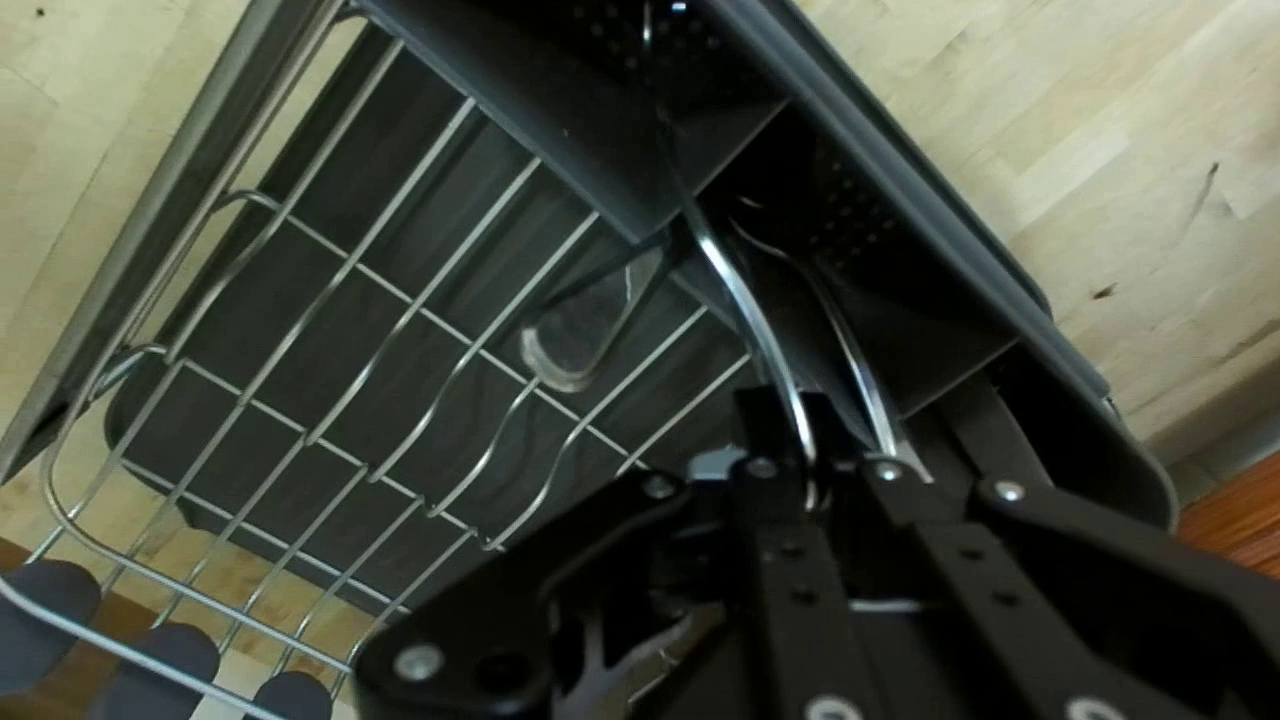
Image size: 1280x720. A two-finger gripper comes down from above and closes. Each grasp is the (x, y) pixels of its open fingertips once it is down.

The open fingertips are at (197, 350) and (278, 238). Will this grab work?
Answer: No

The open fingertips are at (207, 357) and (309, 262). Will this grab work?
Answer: No

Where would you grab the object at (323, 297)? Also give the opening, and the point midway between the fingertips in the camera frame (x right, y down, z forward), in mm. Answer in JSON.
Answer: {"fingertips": [[269, 311], [325, 346]], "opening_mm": 26, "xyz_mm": [-147, -14, 310]}

